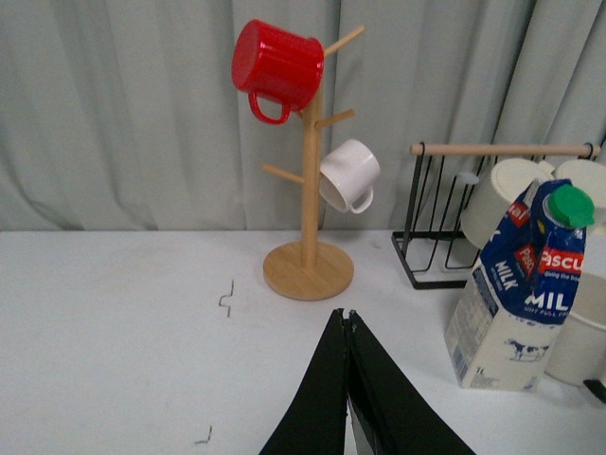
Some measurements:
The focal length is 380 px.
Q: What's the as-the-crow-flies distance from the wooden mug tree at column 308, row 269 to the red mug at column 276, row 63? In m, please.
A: 0.270m.
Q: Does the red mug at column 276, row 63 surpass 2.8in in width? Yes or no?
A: Yes.
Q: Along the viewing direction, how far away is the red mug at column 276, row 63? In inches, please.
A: 13.5in.
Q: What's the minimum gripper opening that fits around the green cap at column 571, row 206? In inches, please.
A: 1.3in.
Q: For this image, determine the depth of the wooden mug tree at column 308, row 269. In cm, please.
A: 51.8cm.
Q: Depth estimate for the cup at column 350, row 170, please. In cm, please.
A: 45.8cm.
